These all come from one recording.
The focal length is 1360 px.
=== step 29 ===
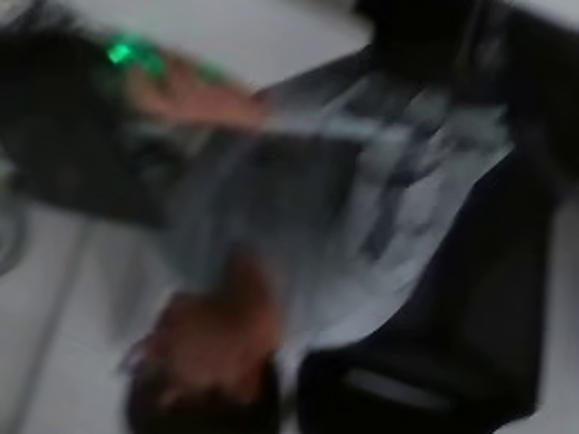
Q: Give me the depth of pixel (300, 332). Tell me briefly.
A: 1.86 metres or so.
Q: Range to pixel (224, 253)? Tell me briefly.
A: Depth: 1.87 metres.
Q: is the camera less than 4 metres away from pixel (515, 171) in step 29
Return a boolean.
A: true
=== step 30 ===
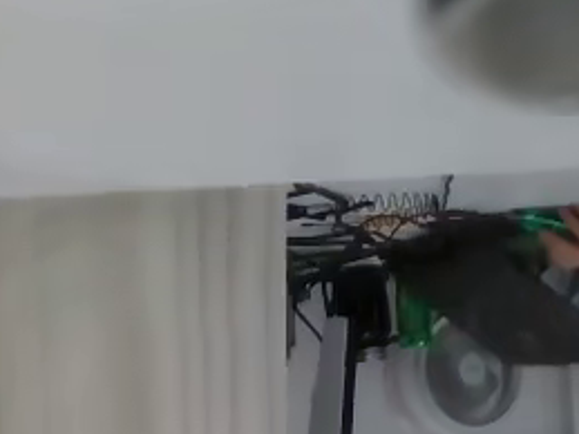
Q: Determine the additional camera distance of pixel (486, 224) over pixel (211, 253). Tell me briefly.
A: Close to 0.88 metres.
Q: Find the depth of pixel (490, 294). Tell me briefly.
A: 1.77 metres from the camera.
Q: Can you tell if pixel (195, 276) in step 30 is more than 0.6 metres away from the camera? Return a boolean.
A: true
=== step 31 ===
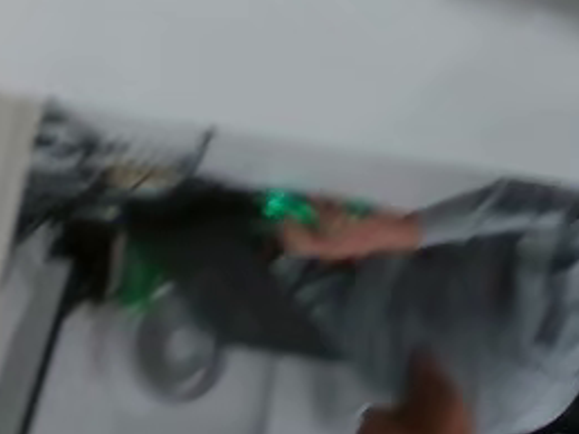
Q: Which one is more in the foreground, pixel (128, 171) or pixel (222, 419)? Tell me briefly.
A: The closer one is pixel (128, 171).
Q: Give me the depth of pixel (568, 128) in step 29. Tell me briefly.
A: It's 1.88 metres away.
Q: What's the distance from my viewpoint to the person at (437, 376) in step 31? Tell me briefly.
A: About 1.87 metres from the camera.
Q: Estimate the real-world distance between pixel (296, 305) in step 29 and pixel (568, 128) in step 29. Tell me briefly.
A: It's about 0.45 metres.
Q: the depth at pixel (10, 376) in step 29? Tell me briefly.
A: Roughly 2.92 metres from the viewpoint.
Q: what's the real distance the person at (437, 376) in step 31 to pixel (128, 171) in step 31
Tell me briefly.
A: About 0.57 metres, straight-line.
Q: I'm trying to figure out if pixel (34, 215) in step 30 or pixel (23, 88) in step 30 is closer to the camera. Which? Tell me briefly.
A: Pixel (23, 88) in step 30 is nearer the lens.
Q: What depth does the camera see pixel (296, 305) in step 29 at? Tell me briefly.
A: Close to 1.83 metres.
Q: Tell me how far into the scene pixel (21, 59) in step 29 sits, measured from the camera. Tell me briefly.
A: The depth is 1.70 metres.
